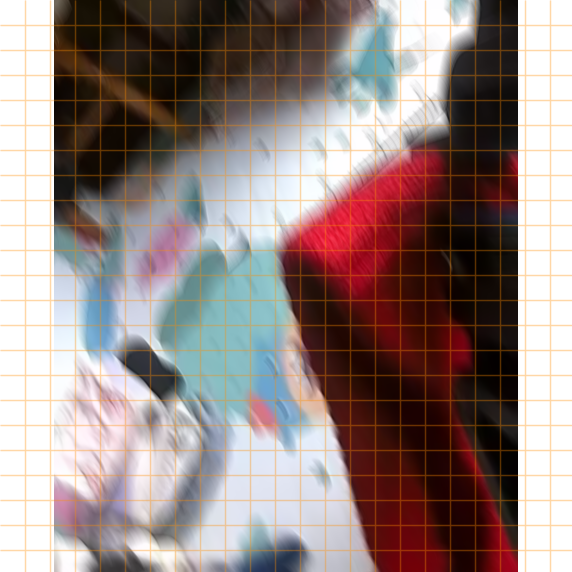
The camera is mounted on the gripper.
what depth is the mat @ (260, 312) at 0.855 metres
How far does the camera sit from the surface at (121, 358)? 0.780 metres
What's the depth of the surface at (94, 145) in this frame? 1.497 metres
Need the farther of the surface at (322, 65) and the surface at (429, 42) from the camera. the surface at (322, 65)
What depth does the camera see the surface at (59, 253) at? 1.298 metres
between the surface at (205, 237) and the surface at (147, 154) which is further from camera the surface at (147, 154)
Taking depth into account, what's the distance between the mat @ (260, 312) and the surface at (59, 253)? 0.682 metres
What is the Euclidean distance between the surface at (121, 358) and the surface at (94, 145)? 0.921 metres
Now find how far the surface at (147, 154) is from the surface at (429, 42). 0.867 metres
